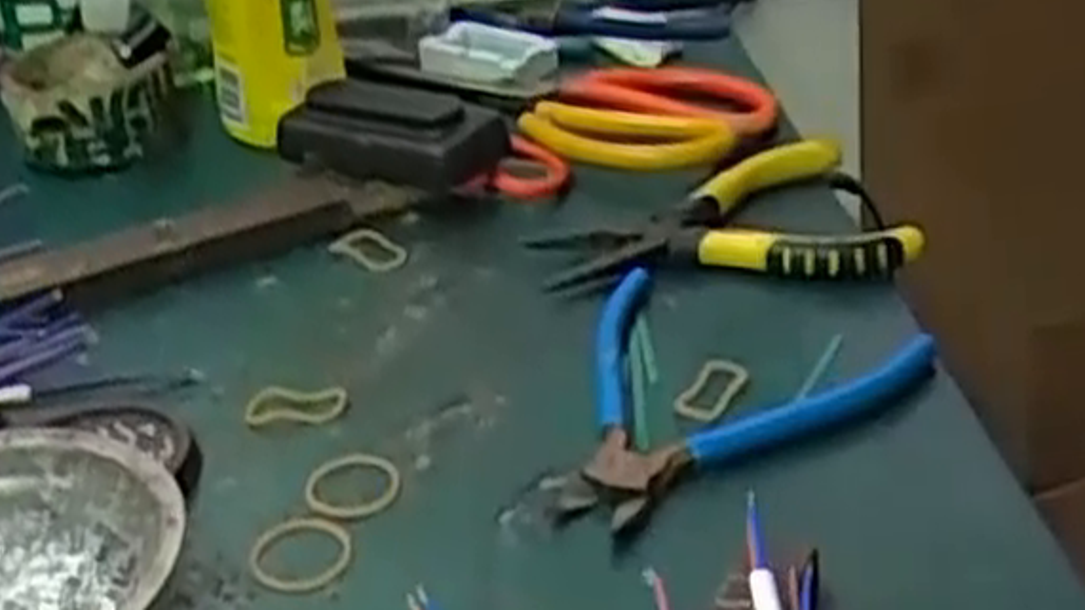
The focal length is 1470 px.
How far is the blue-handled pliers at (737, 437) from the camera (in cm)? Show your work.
Edges: (602, 306), (922, 382)
True size across the view ≈ 11.1 cm
Size in the image = √((922 - 602)² + (382 - 306)²) = 329 px
Distance = focal length × true size / size in the image = 1470 × 11.1 / 329 = 49.6 cm
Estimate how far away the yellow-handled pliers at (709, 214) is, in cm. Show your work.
Edges: (524, 244), (920, 227)
True size across the view ≈ 16.0 cm
Size in the image = √((920 - 524)² + (244 - 227)²) = 396 px
Distance = focal length × true size / size in the image = 1470 × 16.0 / 396 = 59.4 cm
